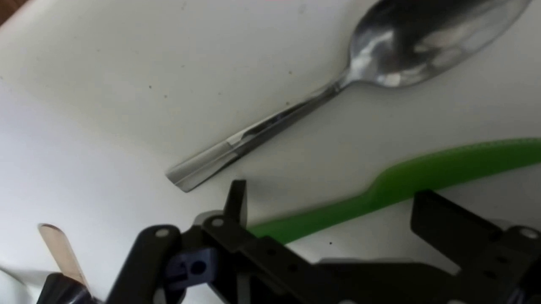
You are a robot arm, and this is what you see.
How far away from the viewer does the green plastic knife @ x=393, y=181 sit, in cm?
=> Roughly 14.8 cm.
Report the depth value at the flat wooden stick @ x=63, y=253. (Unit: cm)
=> Around 22.0 cm.
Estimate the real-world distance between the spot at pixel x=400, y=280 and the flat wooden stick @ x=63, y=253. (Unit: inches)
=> Close to 9.0 in.
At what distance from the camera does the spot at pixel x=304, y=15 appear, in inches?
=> 4.5 in from the camera.
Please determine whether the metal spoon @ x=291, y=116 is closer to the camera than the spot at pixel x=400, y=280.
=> no
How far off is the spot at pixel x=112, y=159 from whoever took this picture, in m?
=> Looks like 0.164 m.
